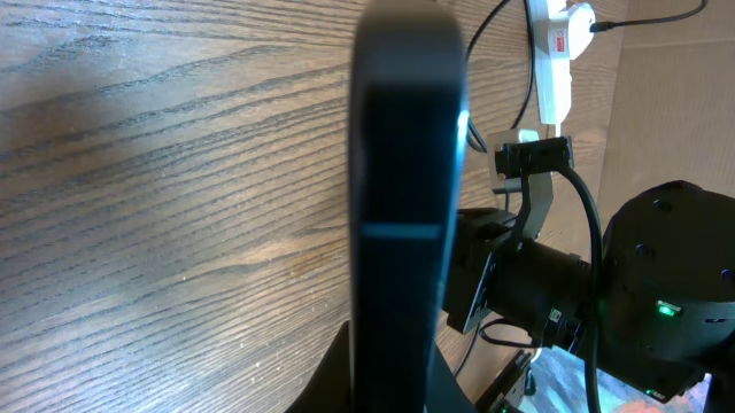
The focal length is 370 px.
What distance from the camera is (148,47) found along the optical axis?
0.567 feet

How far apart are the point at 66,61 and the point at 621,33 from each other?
3.097 feet

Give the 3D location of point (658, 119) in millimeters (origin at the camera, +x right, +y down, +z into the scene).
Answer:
(611, -184, 779)

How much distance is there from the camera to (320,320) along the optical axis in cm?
29.0

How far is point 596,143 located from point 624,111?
114 millimetres

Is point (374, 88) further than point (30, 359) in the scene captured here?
No

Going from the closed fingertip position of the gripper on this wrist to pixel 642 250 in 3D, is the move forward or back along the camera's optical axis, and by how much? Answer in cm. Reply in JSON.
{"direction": "forward", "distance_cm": 6.6}

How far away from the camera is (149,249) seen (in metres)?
0.190

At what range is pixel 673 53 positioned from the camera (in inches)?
29.01

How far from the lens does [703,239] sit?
153mm

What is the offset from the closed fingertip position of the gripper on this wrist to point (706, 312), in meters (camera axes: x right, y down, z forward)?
(0.136, 0.008, 0.052)

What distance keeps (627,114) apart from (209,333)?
0.930 meters

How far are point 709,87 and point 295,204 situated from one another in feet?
2.881

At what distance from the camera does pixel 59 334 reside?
169mm

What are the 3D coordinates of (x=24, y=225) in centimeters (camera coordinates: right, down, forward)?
(-14.3, 0.8, 15.3)

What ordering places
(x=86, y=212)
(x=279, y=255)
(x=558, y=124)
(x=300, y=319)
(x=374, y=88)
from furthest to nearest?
(x=558, y=124) → (x=300, y=319) → (x=279, y=255) → (x=86, y=212) → (x=374, y=88)

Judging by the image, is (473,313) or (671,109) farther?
(671,109)

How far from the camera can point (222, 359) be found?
0.763 feet

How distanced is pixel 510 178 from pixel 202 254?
0.191 meters

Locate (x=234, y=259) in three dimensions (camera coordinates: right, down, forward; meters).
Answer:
(-0.081, 0.032, 0.226)

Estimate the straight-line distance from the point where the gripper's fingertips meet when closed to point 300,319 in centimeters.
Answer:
19.1

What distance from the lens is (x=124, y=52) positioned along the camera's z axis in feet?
0.546

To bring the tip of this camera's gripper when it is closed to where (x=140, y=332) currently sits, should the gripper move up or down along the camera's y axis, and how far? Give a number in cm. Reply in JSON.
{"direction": "down", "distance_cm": 3.2}

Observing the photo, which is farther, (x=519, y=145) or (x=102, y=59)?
(x=519, y=145)

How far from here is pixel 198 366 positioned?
221 mm

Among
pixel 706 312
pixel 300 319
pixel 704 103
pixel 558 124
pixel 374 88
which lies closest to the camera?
pixel 374 88

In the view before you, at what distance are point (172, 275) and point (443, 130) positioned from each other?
202 mm
